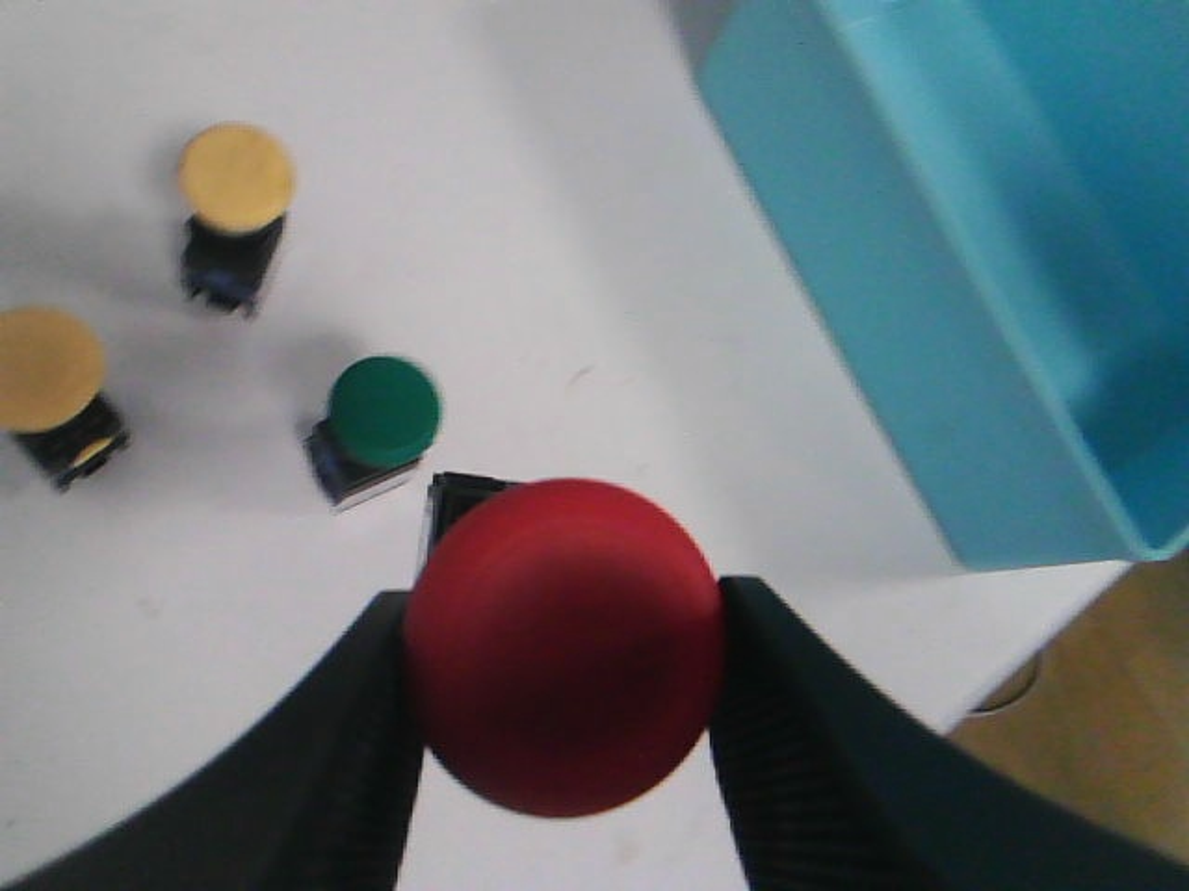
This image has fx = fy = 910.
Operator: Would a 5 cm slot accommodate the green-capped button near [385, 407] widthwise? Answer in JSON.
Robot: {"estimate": true}
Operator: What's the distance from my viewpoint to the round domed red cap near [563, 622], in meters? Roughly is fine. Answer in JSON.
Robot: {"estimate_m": 0.10}
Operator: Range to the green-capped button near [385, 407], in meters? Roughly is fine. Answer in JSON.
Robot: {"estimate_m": 0.32}
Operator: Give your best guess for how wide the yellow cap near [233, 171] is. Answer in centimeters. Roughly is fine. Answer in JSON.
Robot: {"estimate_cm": 4}
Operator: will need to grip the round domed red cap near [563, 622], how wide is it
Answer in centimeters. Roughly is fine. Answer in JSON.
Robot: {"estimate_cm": 4}
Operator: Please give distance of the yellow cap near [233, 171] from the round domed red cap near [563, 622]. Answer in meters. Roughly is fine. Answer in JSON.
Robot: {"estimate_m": 0.28}
